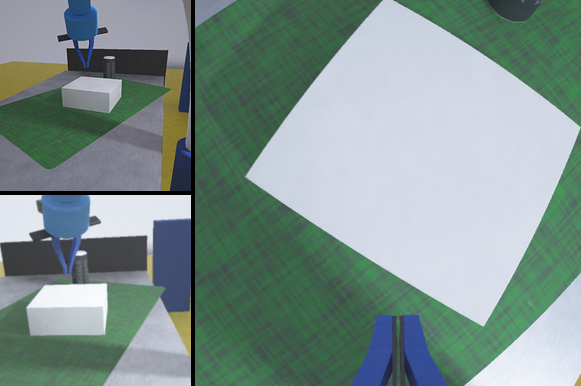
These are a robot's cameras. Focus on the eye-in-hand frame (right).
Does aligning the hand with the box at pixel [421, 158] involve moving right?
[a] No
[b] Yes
b
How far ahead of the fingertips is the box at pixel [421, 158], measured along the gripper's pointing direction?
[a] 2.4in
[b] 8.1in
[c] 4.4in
c
